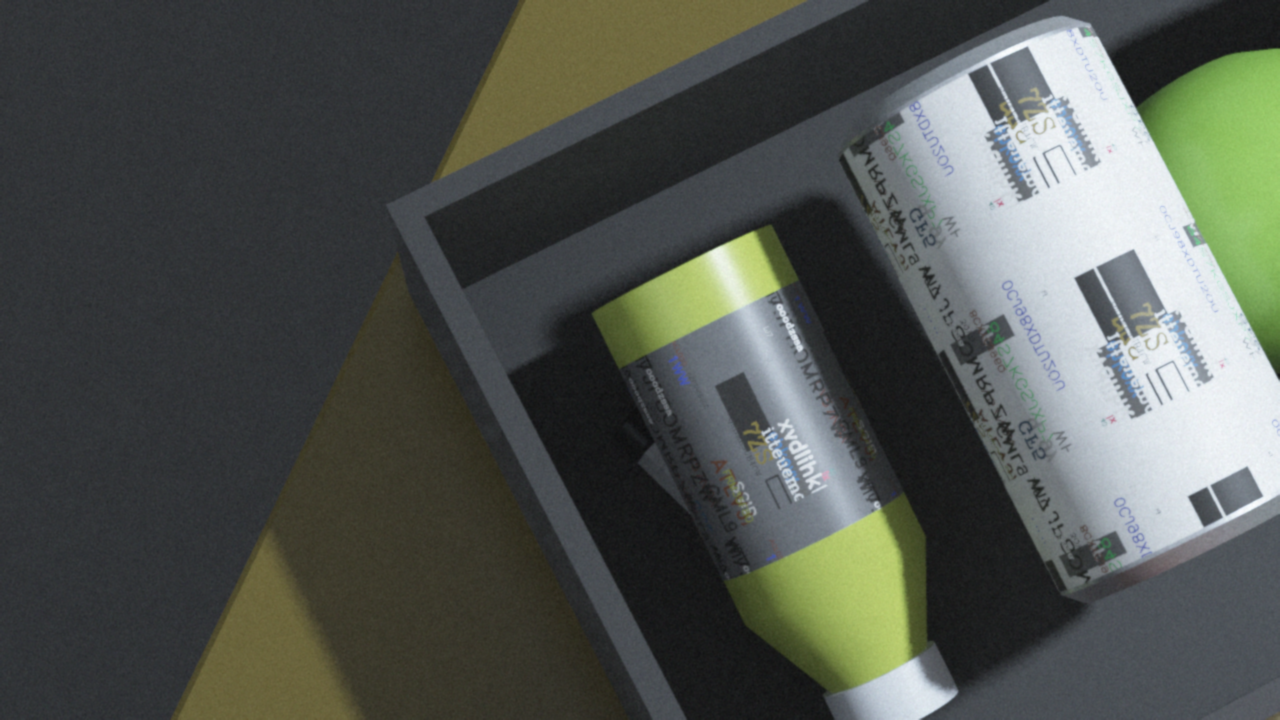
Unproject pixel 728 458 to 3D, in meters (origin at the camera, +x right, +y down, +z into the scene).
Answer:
(0.021, 0.023, 0.633)

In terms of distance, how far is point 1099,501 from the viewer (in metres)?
0.59

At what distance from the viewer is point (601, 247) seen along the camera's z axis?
2.327 feet

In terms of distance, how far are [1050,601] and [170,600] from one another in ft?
2.58

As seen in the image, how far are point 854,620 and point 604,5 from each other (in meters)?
0.19

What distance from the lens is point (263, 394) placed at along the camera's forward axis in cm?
141.7

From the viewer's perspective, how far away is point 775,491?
63.1cm

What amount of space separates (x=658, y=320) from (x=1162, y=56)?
0.587ft

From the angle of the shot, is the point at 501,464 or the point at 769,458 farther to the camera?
the point at 501,464

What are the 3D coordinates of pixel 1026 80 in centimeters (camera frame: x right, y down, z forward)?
(8.5, -6.2, 59.6)

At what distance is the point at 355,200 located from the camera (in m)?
1.44

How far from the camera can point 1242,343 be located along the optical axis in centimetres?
60.1

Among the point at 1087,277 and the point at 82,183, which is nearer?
the point at 1087,277

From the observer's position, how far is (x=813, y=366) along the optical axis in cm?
63.8

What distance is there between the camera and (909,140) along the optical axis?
601mm

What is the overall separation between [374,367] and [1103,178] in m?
0.21

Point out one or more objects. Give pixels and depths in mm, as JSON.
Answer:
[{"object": "bottle", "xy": [783, 474], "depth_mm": 631}]

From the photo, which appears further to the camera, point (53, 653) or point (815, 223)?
point (53, 653)
